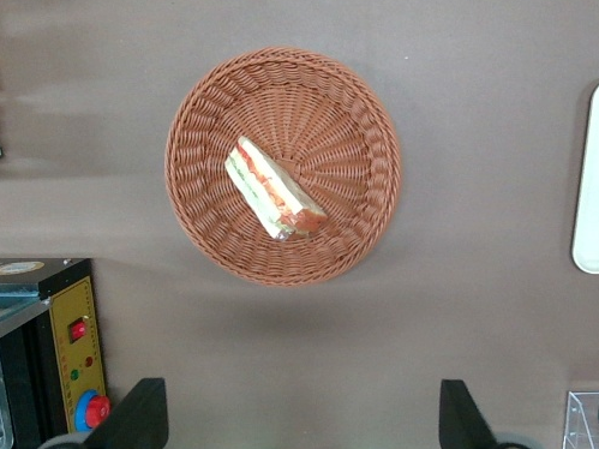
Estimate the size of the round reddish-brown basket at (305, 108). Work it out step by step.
Physical span ≈ 29.1 cm
Edge pixels: (283, 48), (283, 285)
Span in the image = 285 - 48 = 237 px
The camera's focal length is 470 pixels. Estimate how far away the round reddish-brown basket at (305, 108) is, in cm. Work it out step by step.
Depth = focal length × physical span / span in the image = 470 × 29.1 / 237 = 57.7 cm
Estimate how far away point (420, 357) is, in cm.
68.1
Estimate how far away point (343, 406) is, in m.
0.700
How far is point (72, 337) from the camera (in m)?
0.600
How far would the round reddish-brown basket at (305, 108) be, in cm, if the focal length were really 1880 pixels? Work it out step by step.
Depth = focal length × physical span / span in the image = 1880 × 29.1 / 237 = 230.8 cm
